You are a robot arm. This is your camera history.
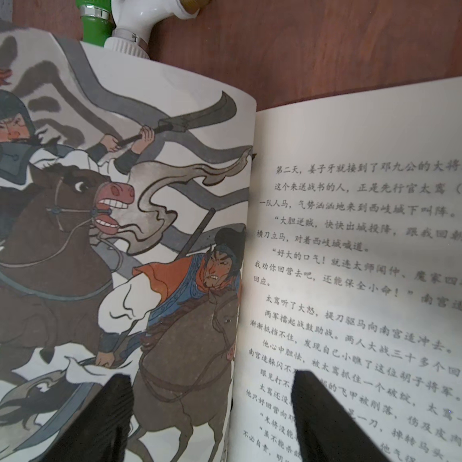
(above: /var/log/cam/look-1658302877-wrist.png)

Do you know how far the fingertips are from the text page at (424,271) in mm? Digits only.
104
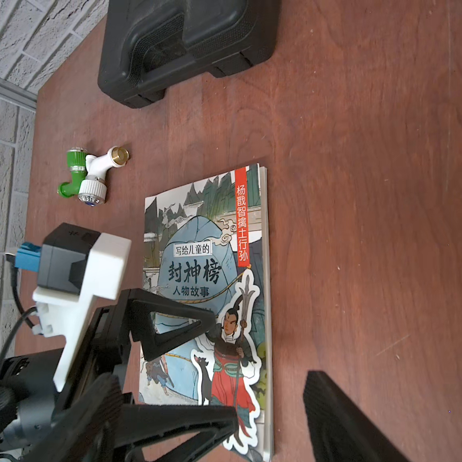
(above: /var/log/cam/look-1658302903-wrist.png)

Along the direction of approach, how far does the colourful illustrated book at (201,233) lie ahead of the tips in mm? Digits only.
201
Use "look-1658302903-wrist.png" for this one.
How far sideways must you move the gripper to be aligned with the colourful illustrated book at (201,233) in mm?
left: 19
